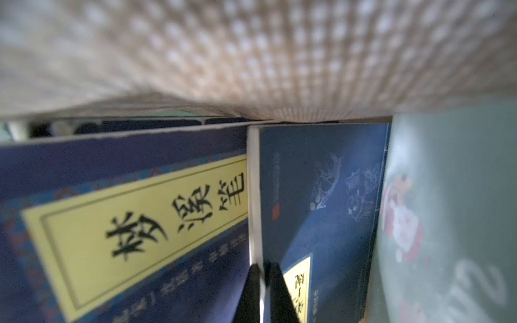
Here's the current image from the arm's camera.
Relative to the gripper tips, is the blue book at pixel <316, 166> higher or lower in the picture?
Higher
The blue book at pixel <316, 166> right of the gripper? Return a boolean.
True
